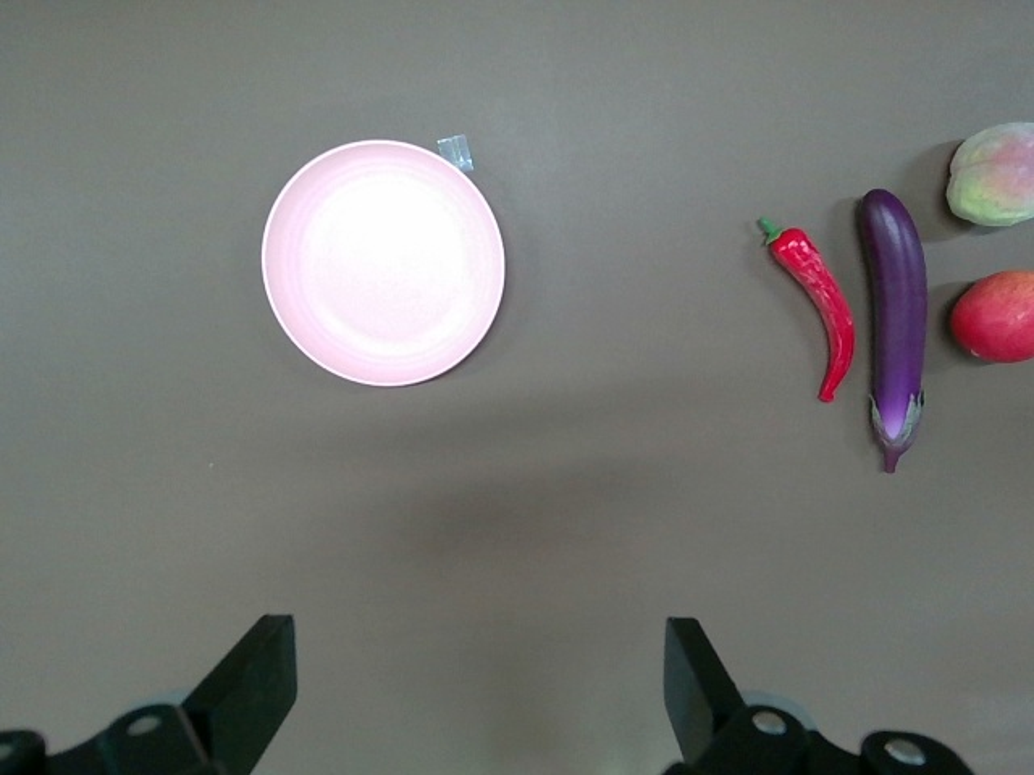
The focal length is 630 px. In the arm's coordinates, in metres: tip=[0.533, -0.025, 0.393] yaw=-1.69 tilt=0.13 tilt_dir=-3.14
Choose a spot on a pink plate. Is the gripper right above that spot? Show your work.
Pink plate: pixel (382, 246)
Spot straight below the gripper: (502, 368)
Gap right in the image ≈ -0.097 m
Gap up in the image ≈ 0.105 m
Image right, in the arm's axes = (cos(yaw), sin(yaw)) = (cos(-1.69), sin(-1.69)) = (-0.119, -0.993)
Image up, in the arm's axes = (-sin(yaw), cos(yaw)) = (0.993, -0.119)
Move = gap right × image right + gap up × image up = -0.097 × (-0.119, -0.993) + 0.105 × (0.993, -0.119) = (0.116, 0.084) m
Goal = tip + move = (0.533, -0.025) + (0.116, 0.084) = (0.649, 0.059) m
Length of the move = √(0.116² + 0.084²) = 0.143 m
Lined up (within 0.02 m)? 0.143 ≥ 0.02, so no
